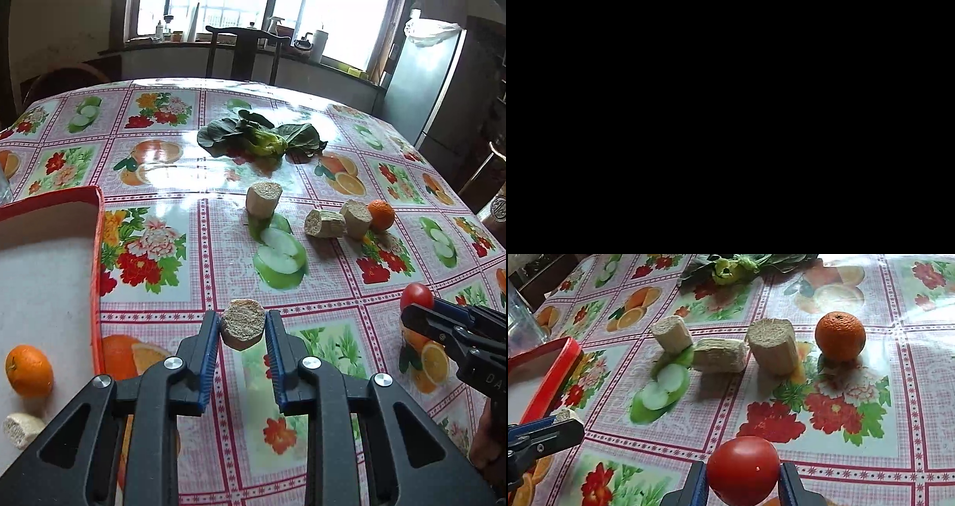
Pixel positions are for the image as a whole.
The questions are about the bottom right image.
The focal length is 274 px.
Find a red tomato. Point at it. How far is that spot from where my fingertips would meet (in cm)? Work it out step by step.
Where the fingertips would meet: pixel (743, 473), depth: about 12.9 cm
Red tomato: pixel (743, 471), depth: about 10.7 cm
Forward = object depth - fingertip depth = 10.7 - 12.9 = -2.2 cm
Right of the fingertips: about 0.0 cm
Down from the fingertips: about -0.7 cm
Distance = sqrt(forward^2 + right^2 + down^2) = sqrt((-2.2)^2 + 0.0^2 + (-0.7)^2) = 2.3 cm
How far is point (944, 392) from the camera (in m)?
0.139
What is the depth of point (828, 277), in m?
0.248
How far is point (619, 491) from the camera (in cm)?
16.3
